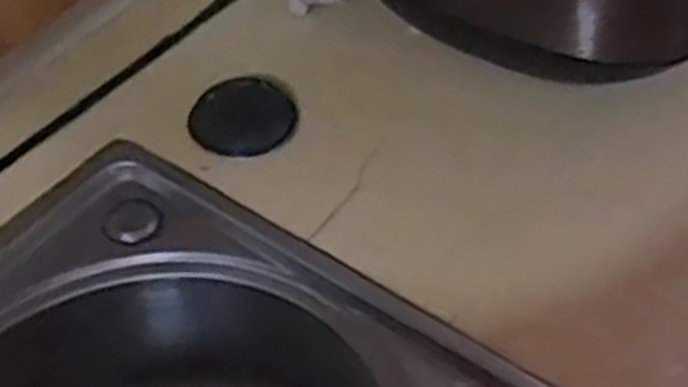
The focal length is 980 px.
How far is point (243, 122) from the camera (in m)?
0.75
